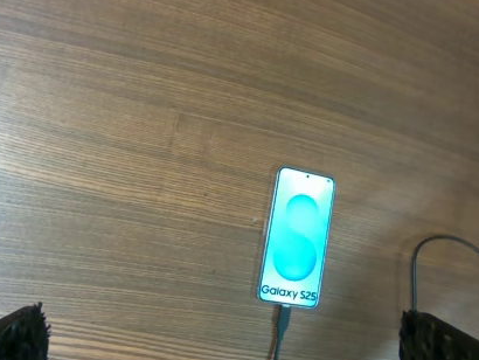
To be level with the phone, the gripper must still advance 0.291m.
Compared with the fingertips, the phone sits off to the side by 0.074m to the right.
